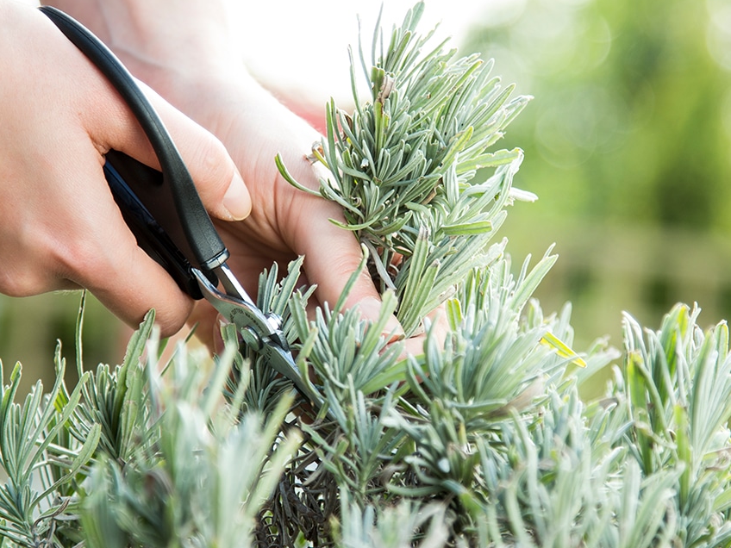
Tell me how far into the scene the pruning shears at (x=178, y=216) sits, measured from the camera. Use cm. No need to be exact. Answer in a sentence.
The camera is separated from the pruning shears at (x=178, y=216) by 38 centimetres.
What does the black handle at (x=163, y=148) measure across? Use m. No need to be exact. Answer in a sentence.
To fit around the black handle at (x=163, y=148), the fingers should spread 0.02 metres.
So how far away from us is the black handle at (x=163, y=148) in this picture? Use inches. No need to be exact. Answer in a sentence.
Relative to the camera, the black handle at (x=163, y=148) sits at a depth of 15 inches.
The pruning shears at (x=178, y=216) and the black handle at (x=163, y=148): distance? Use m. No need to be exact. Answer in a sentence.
The actual distance between the pruning shears at (x=178, y=216) and the black handle at (x=163, y=148) is close to 0.03 metres.
